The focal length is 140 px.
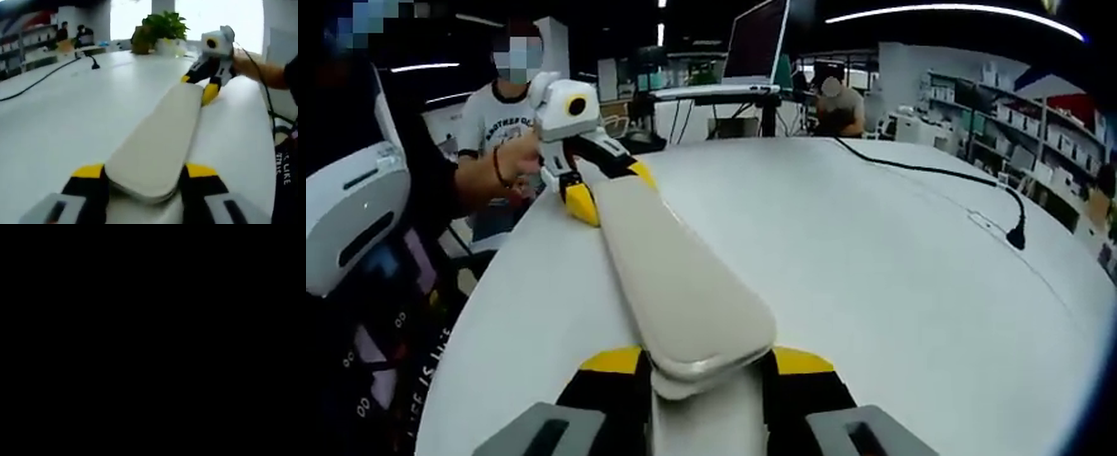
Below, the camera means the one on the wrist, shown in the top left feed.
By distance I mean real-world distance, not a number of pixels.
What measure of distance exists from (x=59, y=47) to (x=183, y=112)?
3.055 m

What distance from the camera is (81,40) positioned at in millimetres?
2778

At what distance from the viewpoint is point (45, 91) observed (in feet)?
0.977

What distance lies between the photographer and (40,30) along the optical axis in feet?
9.041

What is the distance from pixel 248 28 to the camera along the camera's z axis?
1475mm

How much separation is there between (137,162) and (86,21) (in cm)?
545.2

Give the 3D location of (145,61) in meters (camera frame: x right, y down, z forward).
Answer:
(-0.017, -0.271, 0.696)

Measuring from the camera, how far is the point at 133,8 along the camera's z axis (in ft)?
9.173

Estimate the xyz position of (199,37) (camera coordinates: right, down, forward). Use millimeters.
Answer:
(958, -1382, 2170)

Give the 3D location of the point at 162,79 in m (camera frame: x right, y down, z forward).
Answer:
(0.041, -0.096, 0.393)

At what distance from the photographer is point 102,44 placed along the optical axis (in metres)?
2.964

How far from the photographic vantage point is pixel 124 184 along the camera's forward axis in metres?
0.082

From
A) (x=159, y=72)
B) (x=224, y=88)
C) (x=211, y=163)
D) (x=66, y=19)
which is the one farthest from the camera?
(x=66, y=19)

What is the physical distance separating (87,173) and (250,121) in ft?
0.851

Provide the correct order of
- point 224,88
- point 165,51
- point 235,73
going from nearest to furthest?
point 235,73 < point 224,88 < point 165,51

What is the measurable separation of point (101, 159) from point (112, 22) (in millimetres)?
4411

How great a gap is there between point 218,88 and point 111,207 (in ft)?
0.854

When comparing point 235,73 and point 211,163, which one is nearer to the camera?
point 211,163

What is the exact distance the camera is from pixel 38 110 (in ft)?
0.685

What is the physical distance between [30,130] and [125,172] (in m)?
0.185

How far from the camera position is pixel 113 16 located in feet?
10.810

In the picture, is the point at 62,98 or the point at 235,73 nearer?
the point at 62,98

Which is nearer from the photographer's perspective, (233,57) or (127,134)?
(127,134)
